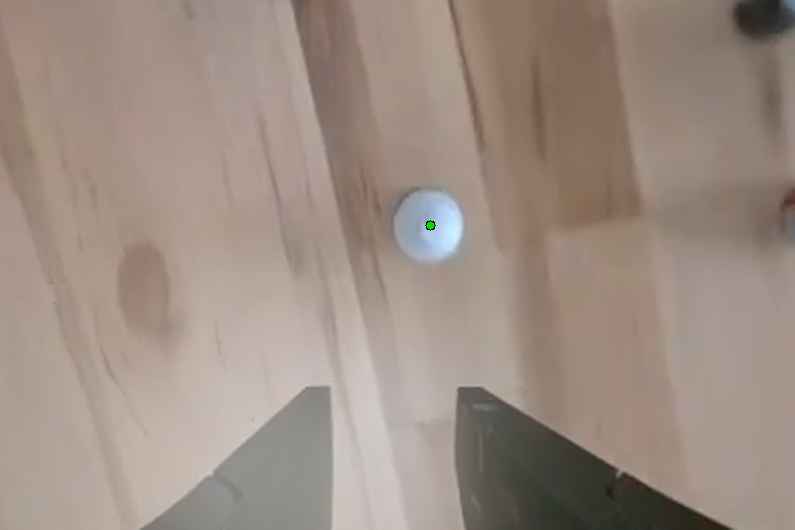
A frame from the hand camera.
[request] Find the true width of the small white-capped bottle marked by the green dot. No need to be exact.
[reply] 2cm
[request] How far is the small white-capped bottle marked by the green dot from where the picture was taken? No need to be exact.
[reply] 17cm
